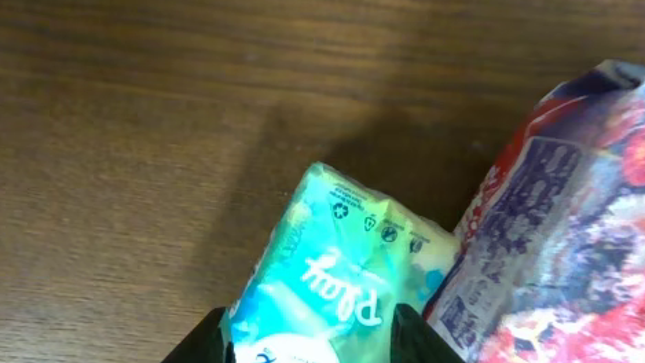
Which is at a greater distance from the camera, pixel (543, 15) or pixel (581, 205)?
Pixel (543, 15)

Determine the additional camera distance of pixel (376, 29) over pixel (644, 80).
5.4 cm

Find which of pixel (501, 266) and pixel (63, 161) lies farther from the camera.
Pixel (63, 161)

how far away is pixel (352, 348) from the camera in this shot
13.0 cm

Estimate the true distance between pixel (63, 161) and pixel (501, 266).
15.1 cm

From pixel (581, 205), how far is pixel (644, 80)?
3.2 cm

